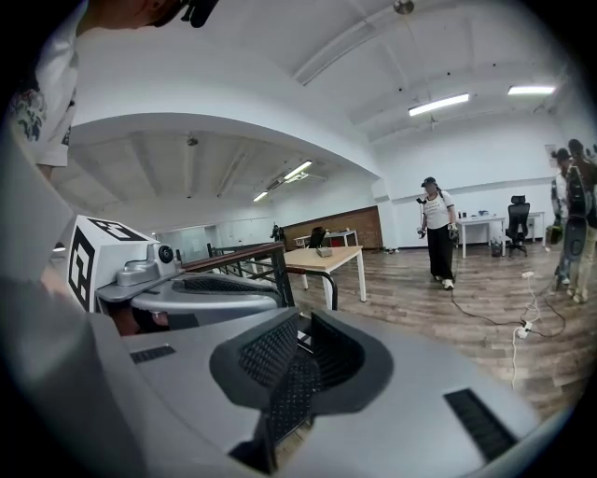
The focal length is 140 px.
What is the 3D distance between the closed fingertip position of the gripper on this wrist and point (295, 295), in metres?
2.434

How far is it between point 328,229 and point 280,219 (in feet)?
9.560

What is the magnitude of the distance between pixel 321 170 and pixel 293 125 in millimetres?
3887

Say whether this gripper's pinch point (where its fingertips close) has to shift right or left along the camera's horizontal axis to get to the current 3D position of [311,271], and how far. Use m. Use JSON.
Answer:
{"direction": "right", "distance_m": 0.079}

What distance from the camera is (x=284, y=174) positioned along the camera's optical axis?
195.96 inches

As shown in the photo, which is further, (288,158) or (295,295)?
(288,158)

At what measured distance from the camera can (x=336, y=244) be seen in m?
4.759

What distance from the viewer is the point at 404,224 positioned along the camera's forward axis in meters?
3.511

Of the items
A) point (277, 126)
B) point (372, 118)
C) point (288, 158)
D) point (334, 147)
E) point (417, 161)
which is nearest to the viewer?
point (277, 126)

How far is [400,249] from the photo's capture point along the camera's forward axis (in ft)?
12.212

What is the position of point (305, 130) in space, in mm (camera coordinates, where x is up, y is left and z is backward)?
(1406, -82, -1514)

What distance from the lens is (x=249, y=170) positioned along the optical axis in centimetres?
444.5

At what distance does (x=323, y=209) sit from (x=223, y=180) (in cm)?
396.6

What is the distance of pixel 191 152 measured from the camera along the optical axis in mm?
2809

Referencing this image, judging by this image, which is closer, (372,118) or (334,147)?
(334,147)

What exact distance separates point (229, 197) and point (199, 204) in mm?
1421

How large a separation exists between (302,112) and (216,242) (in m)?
5.588

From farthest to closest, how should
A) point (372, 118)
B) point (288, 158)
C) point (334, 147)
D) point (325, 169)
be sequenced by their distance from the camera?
point (325, 169), point (288, 158), point (372, 118), point (334, 147)

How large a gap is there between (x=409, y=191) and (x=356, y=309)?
356.3 cm

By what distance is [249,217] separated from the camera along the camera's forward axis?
6227 millimetres

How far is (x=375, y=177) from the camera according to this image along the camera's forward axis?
11.282 feet

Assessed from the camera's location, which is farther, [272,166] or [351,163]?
[272,166]

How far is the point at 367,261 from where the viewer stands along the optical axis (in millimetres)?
3410

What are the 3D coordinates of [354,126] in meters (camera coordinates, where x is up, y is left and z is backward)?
(2.682, -1.305, -2.631)

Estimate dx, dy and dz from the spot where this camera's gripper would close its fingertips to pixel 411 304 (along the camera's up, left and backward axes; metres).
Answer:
(-0.707, -1.355, -1.230)

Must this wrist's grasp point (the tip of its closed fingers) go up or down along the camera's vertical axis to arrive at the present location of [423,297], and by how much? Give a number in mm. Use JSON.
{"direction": "down", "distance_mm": 662}

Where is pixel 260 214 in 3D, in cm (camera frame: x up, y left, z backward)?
(128.7, 182.8, -652.3)
